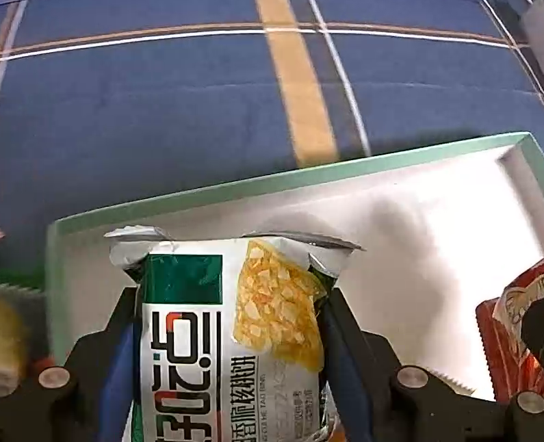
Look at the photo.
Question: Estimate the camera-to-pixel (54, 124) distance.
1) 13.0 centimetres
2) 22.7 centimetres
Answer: 2

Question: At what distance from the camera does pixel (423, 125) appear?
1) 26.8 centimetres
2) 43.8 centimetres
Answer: 1

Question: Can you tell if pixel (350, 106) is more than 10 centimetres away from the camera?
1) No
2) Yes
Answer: 2

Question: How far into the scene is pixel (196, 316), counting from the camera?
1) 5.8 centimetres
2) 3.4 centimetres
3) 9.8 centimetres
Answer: 3

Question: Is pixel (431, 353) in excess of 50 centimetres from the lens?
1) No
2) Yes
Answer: 1

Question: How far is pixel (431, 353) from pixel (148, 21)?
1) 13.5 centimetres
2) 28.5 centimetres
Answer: 2

